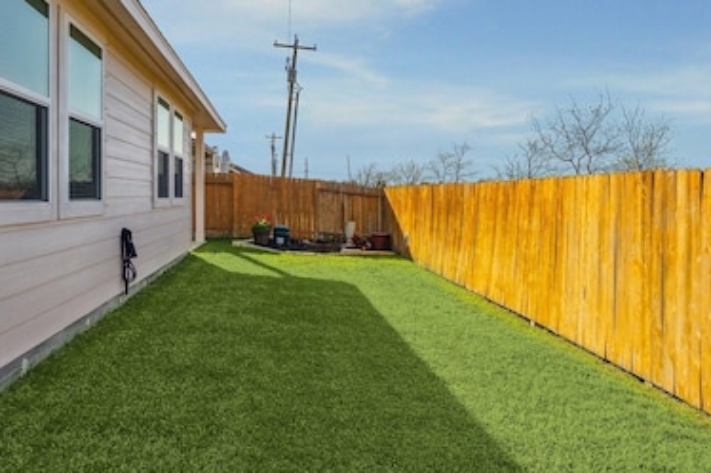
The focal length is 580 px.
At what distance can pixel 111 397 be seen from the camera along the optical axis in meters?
3.61

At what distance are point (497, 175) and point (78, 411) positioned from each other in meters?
10.1

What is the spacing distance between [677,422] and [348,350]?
2.36m

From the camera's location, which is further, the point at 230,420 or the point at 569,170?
the point at 569,170

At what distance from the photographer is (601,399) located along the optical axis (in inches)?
148

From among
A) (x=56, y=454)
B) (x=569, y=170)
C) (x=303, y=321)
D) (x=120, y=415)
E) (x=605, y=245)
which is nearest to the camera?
(x=56, y=454)

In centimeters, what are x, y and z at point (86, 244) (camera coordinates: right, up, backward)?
(-235, -5, -527)

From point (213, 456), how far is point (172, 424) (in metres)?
0.51

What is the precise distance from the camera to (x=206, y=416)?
10.8 ft

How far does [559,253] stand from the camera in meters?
5.51

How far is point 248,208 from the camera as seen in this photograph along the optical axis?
51.1 feet

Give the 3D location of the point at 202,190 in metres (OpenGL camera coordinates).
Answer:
(-3.52, 1.09, -13.64)

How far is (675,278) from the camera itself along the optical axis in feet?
12.7

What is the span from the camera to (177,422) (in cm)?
322

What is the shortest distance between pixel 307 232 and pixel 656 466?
43.3 ft

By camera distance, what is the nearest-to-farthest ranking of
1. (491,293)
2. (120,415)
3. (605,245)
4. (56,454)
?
1. (56,454)
2. (120,415)
3. (605,245)
4. (491,293)

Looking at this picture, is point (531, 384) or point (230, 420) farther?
point (531, 384)

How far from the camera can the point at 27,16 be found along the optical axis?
389 cm

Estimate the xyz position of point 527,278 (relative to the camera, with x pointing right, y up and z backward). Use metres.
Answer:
(1.87, -0.44, -6.22)

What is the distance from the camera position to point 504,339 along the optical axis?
17.5 feet

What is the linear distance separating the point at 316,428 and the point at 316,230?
1257 cm

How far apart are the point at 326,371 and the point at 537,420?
148cm

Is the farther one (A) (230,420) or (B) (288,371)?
(B) (288,371)
